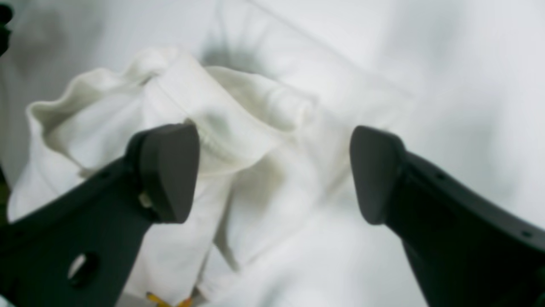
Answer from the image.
What distance separates the surface at x=414, y=218 from the camera? Tell me briefly.
=> 0.067 m, roughly.
Next, the distance between the surface at x=120, y=17 and the surface at x=215, y=63. Tell me briefly.
=> Roughly 0.179 m in a straight line.
How far off is the surface at x=385, y=209 from whoever took this picture? Tell me briefly.
=> 0.076 m or so.
What's the depth to the surface at x=312, y=134? Tell me briefly.
=> It's roughly 0.184 m from the lens.
how far away is the surface at x=358, y=250 from the camera in this shot
Tell me briefly.
=> It's about 0.159 m away.
hey which is further back, the surface at x=120, y=17 or the surface at x=373, y=108
Tell me briefly.
=> The farther one is the surface at x=120, y=17.
Camera distance of the surface at x=215, y=63? Tell me briefly.
=> Approximately 0.232 m.
